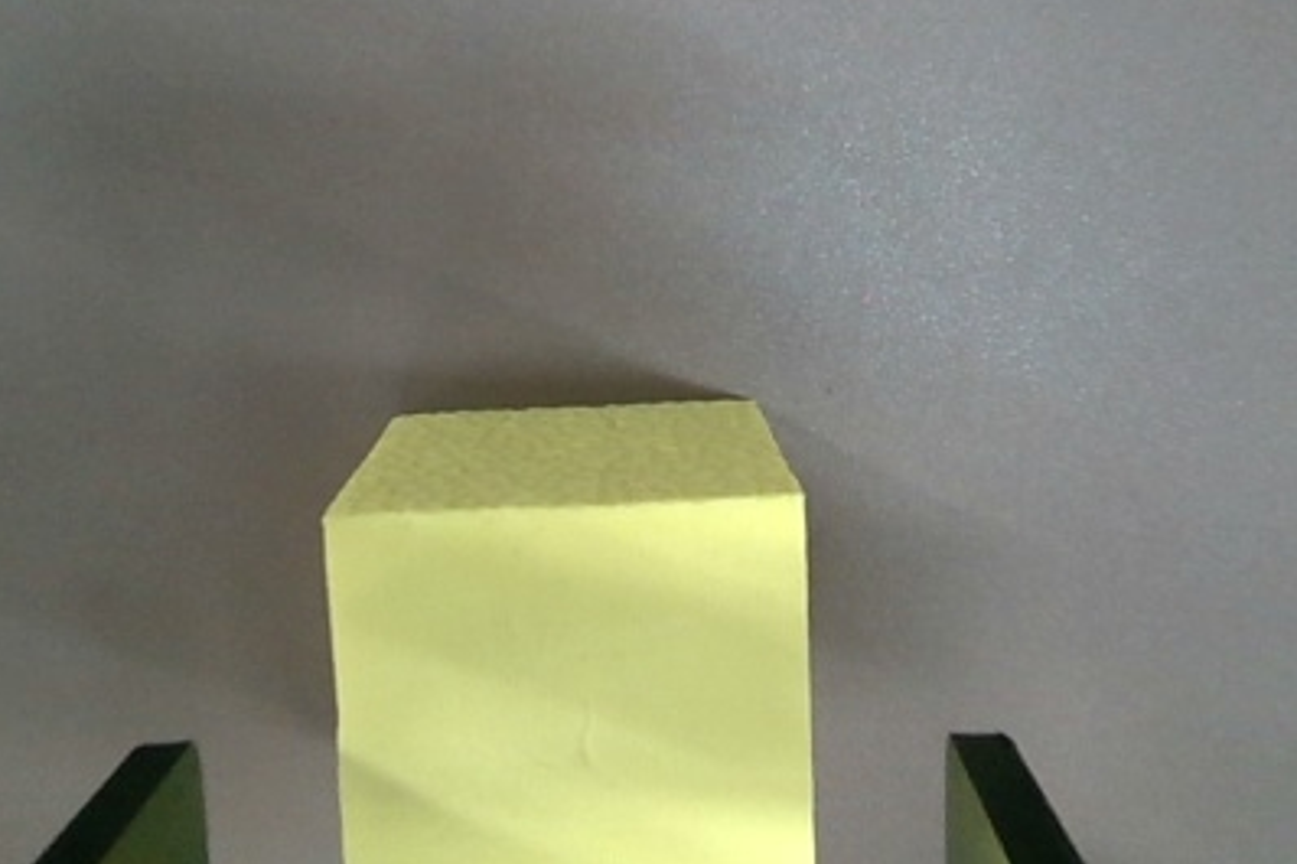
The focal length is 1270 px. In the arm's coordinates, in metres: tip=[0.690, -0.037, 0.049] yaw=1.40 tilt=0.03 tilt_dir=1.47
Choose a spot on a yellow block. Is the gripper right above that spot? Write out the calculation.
Yellow block: pixel (568, 588)
Going straight down, the gripper lands at: (576, 761)
Gap right in the image: about 0.000 m
Gap up in the image: about 0.025 m
Image right, in the arm's axes = (cos(yaw), sin(yaw)) = (cos(1.40), sin(1.40)) = (0.170, 0.985)
Image up, in the arm's axes = (-sin(yaw), cos(yaw)) = (-0.985, 0.170)
Move = gap right * image right + gap up * image up = 0.000 * (0.170, 0.985) + 0.025 * (-0.985, 0.170) = (-0.025, 0.004) m
Target = tip + move = (0.690, -0.037) + (-0.025, 0.004) = (0.665, -0.033) m
Length of the move = sqrt((-0.025)^2 + 0.004^2) = 0.025 m
Lined up (within 0.02 m)? 0.025 >= 0.02, so no
